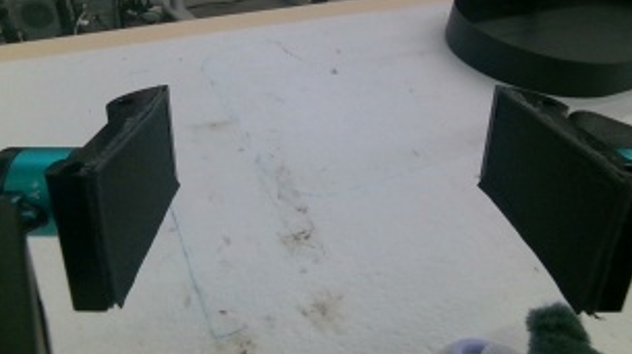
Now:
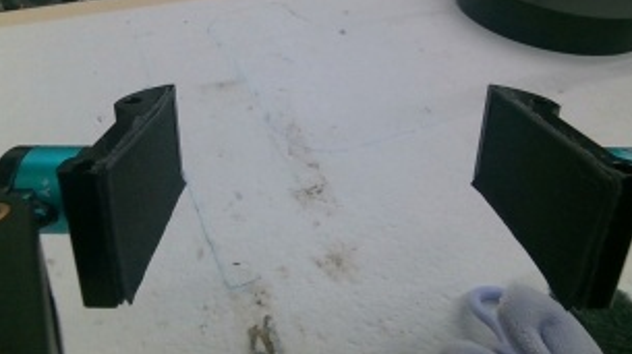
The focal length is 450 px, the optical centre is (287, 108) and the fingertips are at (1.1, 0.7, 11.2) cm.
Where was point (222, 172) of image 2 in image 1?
[212, 216]
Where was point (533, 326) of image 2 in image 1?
out of view
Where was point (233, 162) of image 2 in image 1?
[222, 205]
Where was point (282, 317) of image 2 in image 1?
out of view
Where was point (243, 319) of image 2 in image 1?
out of view
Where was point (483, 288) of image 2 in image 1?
[467, 341]
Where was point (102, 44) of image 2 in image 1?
[97, 81]
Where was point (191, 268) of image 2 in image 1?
[178, 316]
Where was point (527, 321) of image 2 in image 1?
out of view
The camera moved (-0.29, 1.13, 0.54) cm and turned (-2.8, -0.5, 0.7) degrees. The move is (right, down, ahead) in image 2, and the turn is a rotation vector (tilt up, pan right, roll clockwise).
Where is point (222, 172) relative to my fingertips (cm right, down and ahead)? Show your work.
Match in image 1: (212, 216)
Lens distortion: small
Without the rotation = (212, 216) rotated by (2.8, 0.5, -0.7) degrees = (218, 194)
Shift in y = 194 − 172 = 22 px
Pixels from centre = 194 − 108 = 86 px
Depth = (focal length × move down − pixels from centre × move ahead) / shift = (450 × 1.13 − 86 × 0.54) / 22 = (508.5 − 46.44) / 22 = 462.06 / 22 = 21.0 cm
Right of the camera = (x − centre x) × depth / focal length = (222 − 287) × 21.0 / 450 = -3.0 cm
Down from the camera = (y − centre y) × depth / focal length = (172 − 108) × 21.0 / 450 = 3.0 cm
From the fingertips = (right, down, depth) − fingertips = (-3.0, 3.0, 21.0) − (1.1, 0.7, 11.2) = (-4.1, 2.3, 9.8) cm
Between the fingers? no
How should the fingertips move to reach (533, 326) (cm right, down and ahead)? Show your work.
Match in image 1: out of view, so can't triangulate
Depth ≈ 12.1 cm
Right of the camera = (x − centre x) × depth / focal length = (533 − 287) × 12.1 / 450 = 6.6 cm
Down from the camera = (y − centre y) × depth / focal length = (326 − 108) × 12.1 / 450 = 5.9 cm
From the fingertips = (right, down, depth) − fingertips = (6.6, 5.9, 12.1) − (1.1, 0.7, 11.2) = (5.5, 5.2, 0.9) cm
Between the fingers? no
